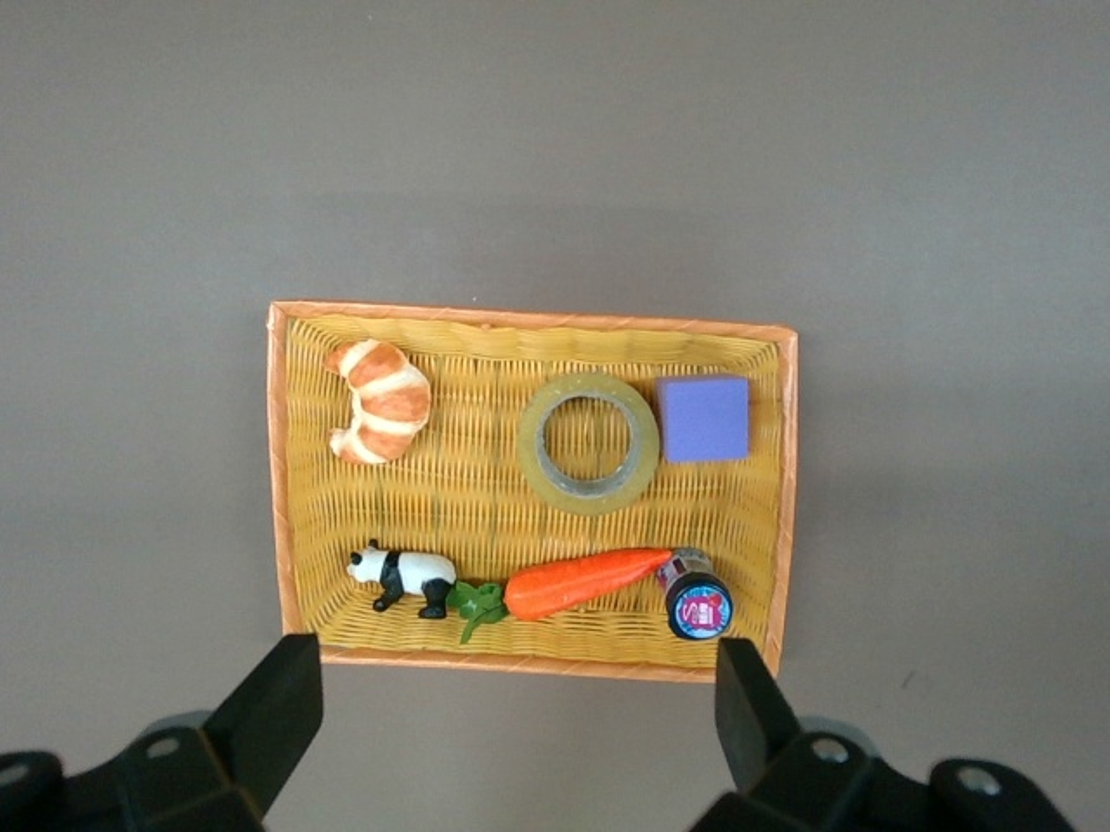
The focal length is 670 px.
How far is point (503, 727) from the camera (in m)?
0.606
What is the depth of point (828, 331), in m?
0.558
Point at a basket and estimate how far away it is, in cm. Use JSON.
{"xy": [457, 498], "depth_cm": 57.1}
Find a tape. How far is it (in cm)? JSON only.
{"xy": [602, 494], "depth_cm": 52.0}
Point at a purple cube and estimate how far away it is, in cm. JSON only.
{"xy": [703, 408], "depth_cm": 49.7}
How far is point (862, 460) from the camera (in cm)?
57.2
